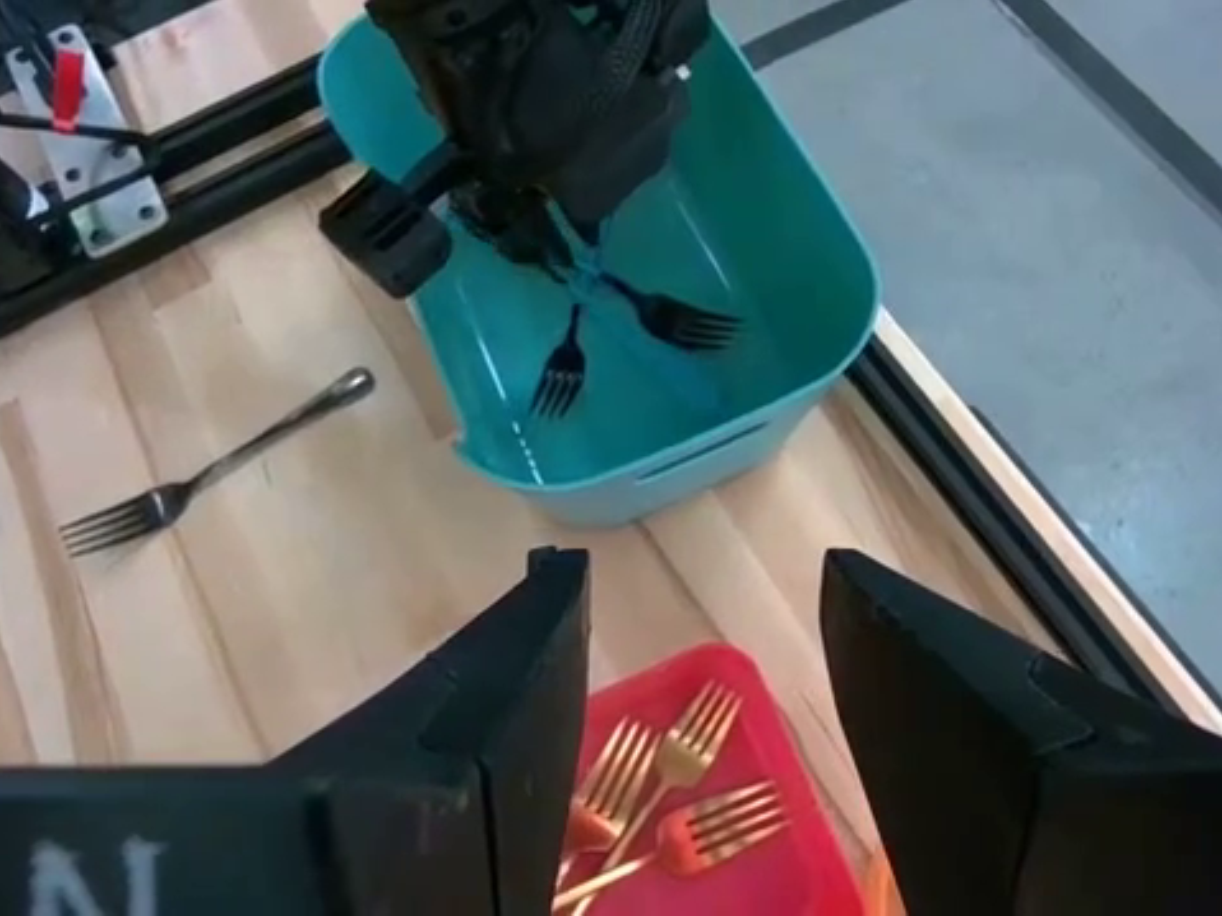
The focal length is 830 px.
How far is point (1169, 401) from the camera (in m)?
1.32
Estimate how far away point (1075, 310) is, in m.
1.39
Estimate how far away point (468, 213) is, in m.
0.34
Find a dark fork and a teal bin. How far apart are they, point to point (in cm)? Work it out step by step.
Dark fork: pixel (154, 509), depth ~ 44.1 cm
Teal bin: pixel (733, 238), depth ~ 45.1 cm
Offset in the image plane ~ 34.3 cm
Depth offset = 45.1 - 44.1 = 1.0 cm
Total distance = sqrt(offset in the image plane**2 + depth offset**2) = sqrt(34.3**2 + 1.0**2) = 34.3 cm
